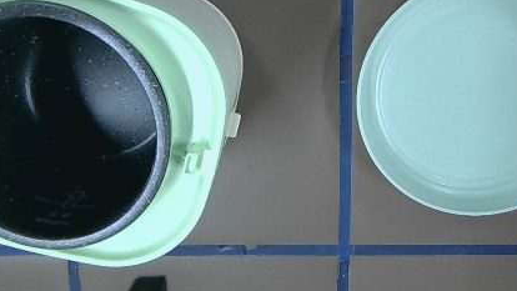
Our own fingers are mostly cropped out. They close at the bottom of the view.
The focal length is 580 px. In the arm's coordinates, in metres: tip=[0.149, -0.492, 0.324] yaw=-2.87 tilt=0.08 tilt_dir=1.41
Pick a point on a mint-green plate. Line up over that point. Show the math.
Mint-green plate: at (485, 81)
Going straight down, the gripper lands at: (325, 80)
Offset right in the picture ≈ 0.132 m
Offset up in the picture ≈ -0.002 m
Picture right, in the arm's axes = (cos(yaw), sin(yaw)) = (cos(-2.87), sin(-2.87)) = (-0.963, -0.268)
Picture up, in the arm's axes = (-sin(yaw), cos(yaw)) = (0.268, -0.963)
Move = offset right · picture right + offset up · picture up = 0.132 · (-0.963, -0.268) + (-0.002) · (0.268, -0.963) = (-0.128, -0.033) m
Goal = tip + move = (0.149, -0.492) + (-0.128, -0.033) = (0.021, -0.525) m
Distance to move = √((-0.128)² + (-0.033)²) = 0.132 m
Already lined up (within 0.02 m)? 0.132 ≥ 0.02, so no
